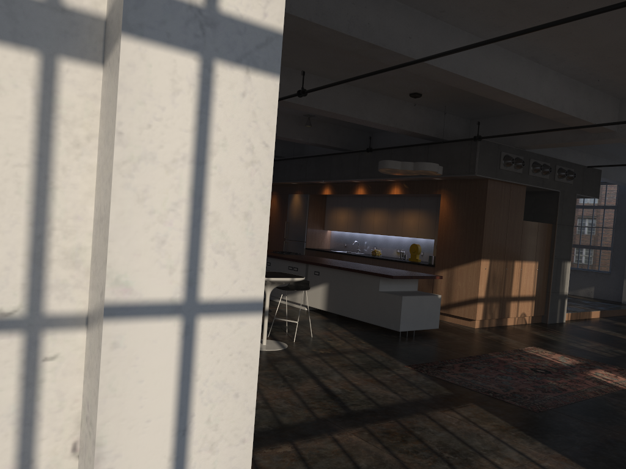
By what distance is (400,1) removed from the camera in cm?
549

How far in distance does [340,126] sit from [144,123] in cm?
1148

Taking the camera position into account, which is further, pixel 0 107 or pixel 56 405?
pixel 56 405

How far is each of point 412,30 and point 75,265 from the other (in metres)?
5.15

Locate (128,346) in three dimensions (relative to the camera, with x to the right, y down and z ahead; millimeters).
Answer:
(-472, 228, 1230)

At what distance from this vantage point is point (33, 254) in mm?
1220

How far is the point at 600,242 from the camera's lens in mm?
17322

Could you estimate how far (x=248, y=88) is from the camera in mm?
1365

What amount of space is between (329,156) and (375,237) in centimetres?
224

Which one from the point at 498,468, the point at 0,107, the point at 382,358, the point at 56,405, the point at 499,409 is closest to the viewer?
the point at 0,107

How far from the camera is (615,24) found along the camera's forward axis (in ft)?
18.5

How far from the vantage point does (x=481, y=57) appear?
20.8ft

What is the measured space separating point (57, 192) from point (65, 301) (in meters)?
0.25

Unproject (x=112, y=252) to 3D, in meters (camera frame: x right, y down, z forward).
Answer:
(-0.49, 0.01, 1.19)

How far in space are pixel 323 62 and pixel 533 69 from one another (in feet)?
9.33

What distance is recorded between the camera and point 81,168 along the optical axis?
49.9 inches

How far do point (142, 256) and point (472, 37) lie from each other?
19.4 feet

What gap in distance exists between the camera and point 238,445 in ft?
4.67

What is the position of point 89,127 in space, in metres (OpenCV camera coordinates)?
(-0.58, -0.28, 1.27)

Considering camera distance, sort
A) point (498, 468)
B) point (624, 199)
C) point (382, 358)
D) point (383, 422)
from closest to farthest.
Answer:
point (498, 468)
point (383, 422)
point (382, 358)
point (624, 199)

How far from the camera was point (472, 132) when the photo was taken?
10.7 metres

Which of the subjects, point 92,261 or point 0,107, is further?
point 92,261

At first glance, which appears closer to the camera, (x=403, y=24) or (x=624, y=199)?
(x=403, y=24)
